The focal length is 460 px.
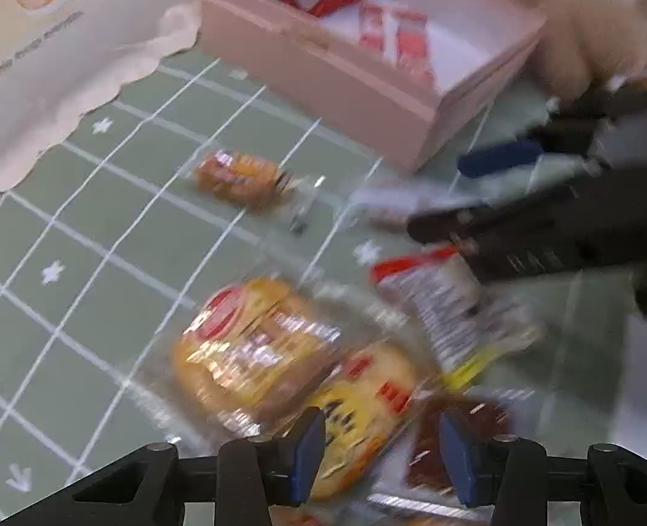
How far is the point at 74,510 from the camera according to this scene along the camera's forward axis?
6.4 cm

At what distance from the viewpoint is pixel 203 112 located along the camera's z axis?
0.28 metres

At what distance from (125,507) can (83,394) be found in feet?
0.47

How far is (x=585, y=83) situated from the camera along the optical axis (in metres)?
0.34

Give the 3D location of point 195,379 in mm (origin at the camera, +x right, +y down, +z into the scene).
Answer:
(-50, 44, 168)

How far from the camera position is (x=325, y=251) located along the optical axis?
0.791 feet

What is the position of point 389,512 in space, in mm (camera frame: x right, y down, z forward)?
(27, 108, 176)

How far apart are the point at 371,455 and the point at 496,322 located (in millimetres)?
101

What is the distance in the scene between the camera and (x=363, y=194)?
265mm

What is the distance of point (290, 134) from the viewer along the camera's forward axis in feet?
0.93

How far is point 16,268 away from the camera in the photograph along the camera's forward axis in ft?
0.70

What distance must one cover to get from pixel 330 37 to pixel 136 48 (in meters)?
0.16

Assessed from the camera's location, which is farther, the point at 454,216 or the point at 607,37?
the point at 607,37

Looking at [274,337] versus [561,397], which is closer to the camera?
[274,337]

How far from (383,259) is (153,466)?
181mm

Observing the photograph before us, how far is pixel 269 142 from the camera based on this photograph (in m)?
0.28

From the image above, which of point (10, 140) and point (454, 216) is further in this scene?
point (10, 140)

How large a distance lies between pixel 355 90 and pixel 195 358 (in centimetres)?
18.1

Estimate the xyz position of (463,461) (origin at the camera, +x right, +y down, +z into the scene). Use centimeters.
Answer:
(3.2, 4.6, 9.5)

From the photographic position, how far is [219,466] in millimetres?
84

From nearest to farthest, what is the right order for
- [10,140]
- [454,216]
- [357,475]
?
[357,475], [454,216], [10,140]

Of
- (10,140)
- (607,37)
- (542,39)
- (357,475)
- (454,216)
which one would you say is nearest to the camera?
(357,475)

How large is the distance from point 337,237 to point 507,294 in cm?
10.0
